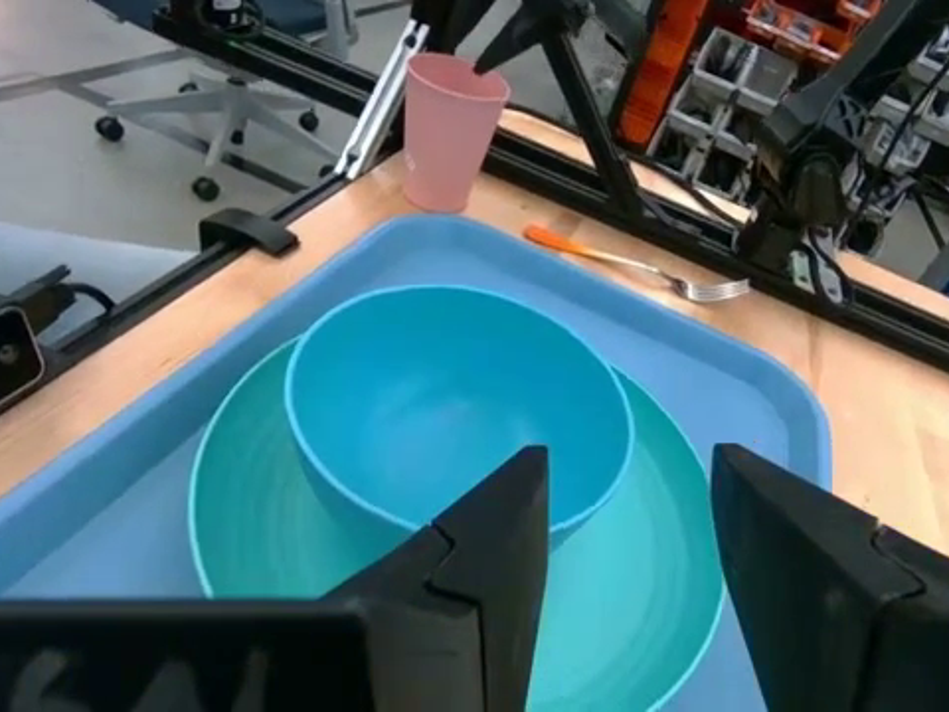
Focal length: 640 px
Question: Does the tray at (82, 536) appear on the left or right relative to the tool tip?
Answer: left

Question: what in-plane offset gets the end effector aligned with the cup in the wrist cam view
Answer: left by 95mm and up by 70mm

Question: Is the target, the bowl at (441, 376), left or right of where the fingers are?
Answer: left

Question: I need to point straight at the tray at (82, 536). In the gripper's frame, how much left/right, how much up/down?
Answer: left by 211mm and down by 104mm

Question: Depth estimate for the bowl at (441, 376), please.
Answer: about 318mm

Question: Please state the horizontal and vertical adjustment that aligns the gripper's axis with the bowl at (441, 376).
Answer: left by 73mm and down by 64mm

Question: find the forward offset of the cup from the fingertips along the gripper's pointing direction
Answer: about 419mm

